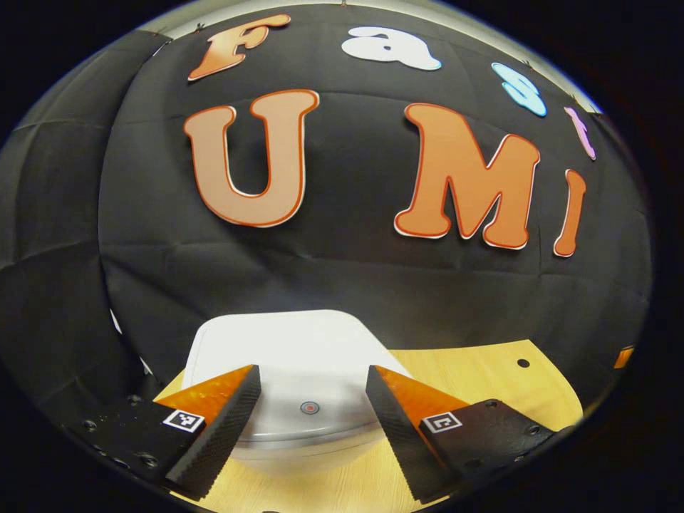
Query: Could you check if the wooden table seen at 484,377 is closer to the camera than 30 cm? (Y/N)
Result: N
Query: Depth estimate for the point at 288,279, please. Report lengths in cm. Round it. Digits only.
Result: 52
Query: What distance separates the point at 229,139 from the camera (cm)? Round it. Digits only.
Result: 38
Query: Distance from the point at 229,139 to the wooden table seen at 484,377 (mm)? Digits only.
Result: 974
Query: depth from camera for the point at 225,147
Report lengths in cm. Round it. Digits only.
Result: 38
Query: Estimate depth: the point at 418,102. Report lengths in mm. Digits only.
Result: 351
